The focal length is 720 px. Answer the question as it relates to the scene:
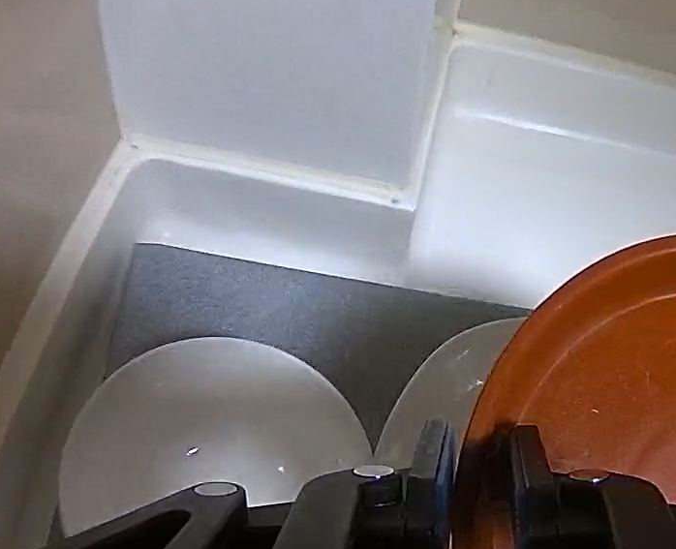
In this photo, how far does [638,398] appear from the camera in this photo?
16.4cm

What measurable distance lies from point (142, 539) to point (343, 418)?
19.3 centimetres

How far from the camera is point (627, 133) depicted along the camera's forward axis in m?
0.454

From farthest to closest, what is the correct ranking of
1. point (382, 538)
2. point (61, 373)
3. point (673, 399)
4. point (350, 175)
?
point (350, 175)
point (61, 373)
point (673, 399)
point (382, 538)

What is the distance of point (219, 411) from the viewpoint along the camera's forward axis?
27.7 centimetres

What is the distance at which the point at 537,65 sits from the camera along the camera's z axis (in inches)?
17.17

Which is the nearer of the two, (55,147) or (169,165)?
(55,147)

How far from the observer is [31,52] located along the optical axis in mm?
262

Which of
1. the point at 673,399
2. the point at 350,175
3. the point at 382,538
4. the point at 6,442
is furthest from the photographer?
the point at 350,175

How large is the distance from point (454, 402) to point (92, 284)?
0.180 metres

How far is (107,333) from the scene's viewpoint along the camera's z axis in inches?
13.76

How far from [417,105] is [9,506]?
0.253 meters

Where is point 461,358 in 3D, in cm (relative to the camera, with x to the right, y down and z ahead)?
(5.3, 3.7, 31.2)

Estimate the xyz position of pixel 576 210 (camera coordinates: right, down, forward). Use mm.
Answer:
(144, -39, 425)

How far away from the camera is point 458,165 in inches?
17.46

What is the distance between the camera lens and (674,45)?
0.407 meters

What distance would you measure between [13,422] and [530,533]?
0.252 m

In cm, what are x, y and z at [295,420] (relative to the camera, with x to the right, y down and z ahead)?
(-1.7, 5.6, 27.6)

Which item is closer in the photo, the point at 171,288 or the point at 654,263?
the point at 654,263

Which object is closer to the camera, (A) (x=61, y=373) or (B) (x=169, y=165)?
(A) (x=61, y=373)

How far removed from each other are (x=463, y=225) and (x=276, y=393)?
181mm

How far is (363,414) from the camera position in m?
0.336

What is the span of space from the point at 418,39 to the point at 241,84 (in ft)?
0.286
